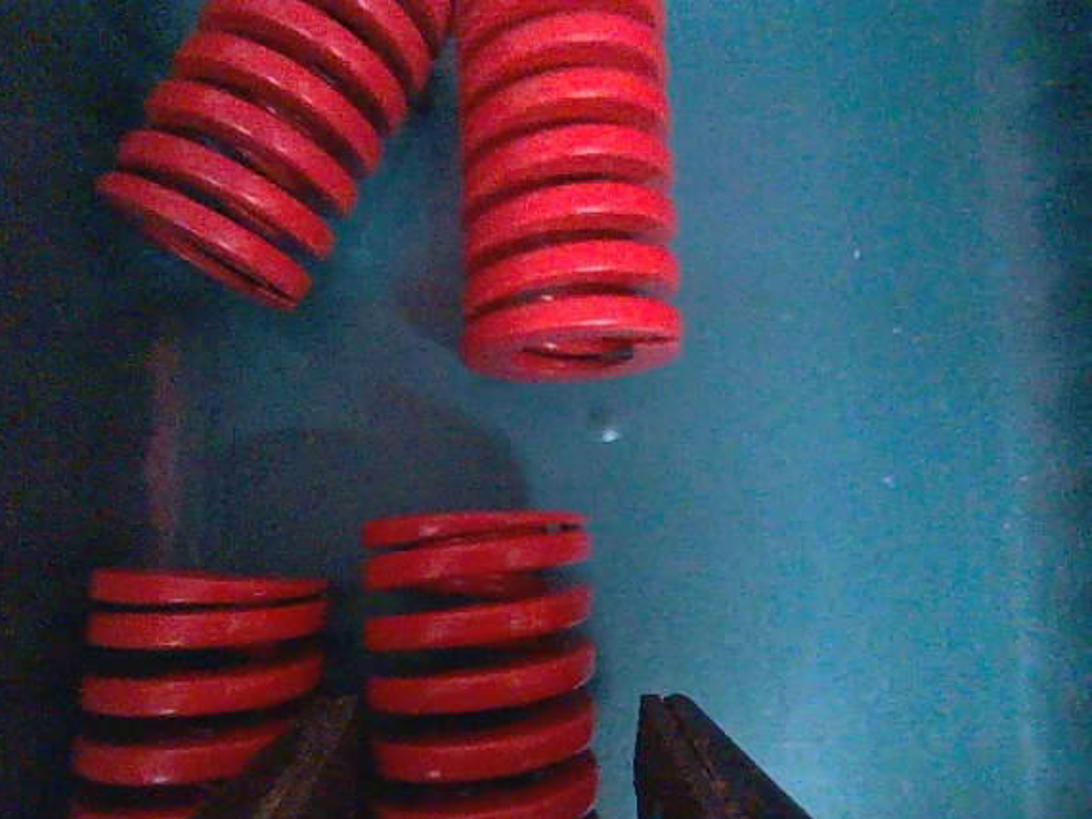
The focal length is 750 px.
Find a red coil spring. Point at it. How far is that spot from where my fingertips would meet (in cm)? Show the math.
Where the fingertips would meet: at (498, 730), depth ~ 9.5 cm
Red coil spring: at (567, 154), depth ~ 8.9 cm
Ahead = object depth - fingertip depth = 8.9 - 9.5 = -0.6 cm
Right of the fingertips ~ 0.8 cm
Down from the fingertips ~ -7.1 cm
Distance = sqrt(ahead**2 + right**2 + down**2) = sqrt((-0.6)**2 + 0.8**2 + (-7.1)**2) = 7.2 cm
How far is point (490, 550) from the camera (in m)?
0.09
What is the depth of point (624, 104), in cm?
9.0
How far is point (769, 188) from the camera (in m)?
0.12
